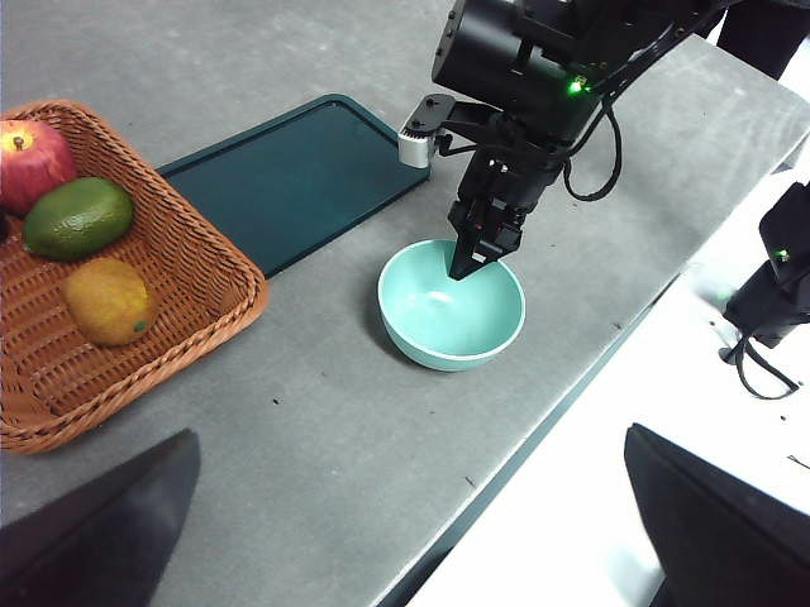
How far do I need to slide sideways to line up with the green fruit?
1) left 25.1 centimeters
2) right 25.1 centimeters
1)
Tell me if the wicker basket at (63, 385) is further right than the fingers.
1) Yes
2) No
2)
How far forward until the jaws are level with the green fruit?
1) 53.6 centimeters
2) 33.1 centimeters
2)
Approach-axis distance from fingertips to the wicker basket, please.
1) 4.4 centimeters
2) 14.4 centimeters
3) 25.8 centimeters
4) 8.0 centimeters
3)
